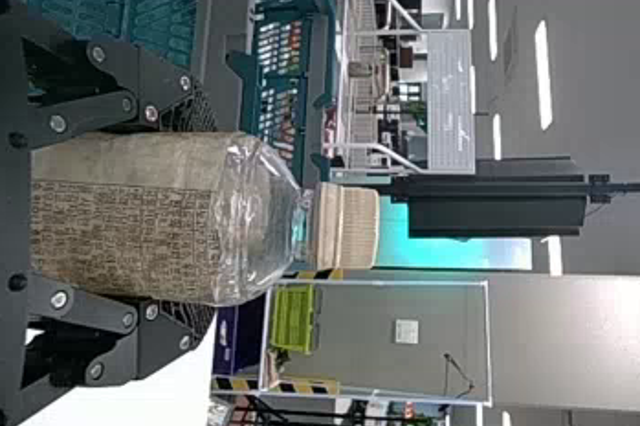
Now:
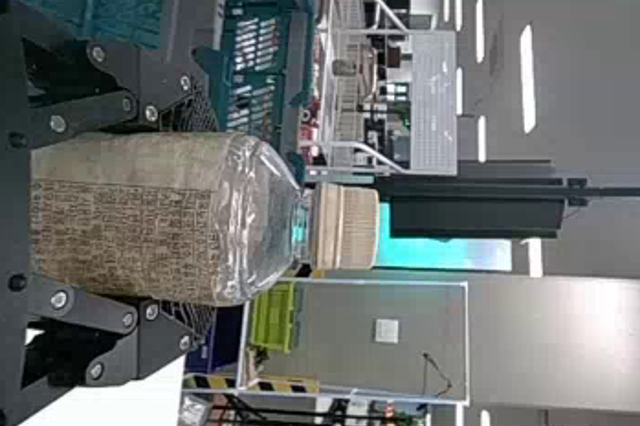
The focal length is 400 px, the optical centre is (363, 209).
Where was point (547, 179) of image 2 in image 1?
[568, 175]
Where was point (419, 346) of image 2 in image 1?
[439, 346]
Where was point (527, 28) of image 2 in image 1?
[541, 24]
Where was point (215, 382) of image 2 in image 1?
[237, 384]
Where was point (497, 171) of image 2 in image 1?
[515, 169]
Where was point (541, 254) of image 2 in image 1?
[561, 252]
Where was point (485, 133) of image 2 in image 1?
[500, 131]
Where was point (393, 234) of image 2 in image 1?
[411, 234]
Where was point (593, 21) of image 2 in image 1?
[610, 14]
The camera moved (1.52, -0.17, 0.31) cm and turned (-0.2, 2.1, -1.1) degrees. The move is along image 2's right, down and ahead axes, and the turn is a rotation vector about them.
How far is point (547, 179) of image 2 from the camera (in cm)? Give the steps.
Match in image 1: (568, 175)
Lens distortion: small
With the camera's turn undone = (568, 175) rotated by (0.2, -2.1, 1.1) degrees = (550, 178)
Disparity in x = 550 - 547 = 3 px, too small to triangulate
Estimated depth: about 162.4 cm
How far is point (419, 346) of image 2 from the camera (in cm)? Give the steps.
Match in image 1: (439, 346)
Lens distortion: small
With the camera's turn undone = (439, 346) rotated by (0.2, -2.1, 1.1) degrees = (421, 345)
Disparity in x = 421 - 419 = 2 px, too small to triangulate
Estimated depth: about 220.4 cm
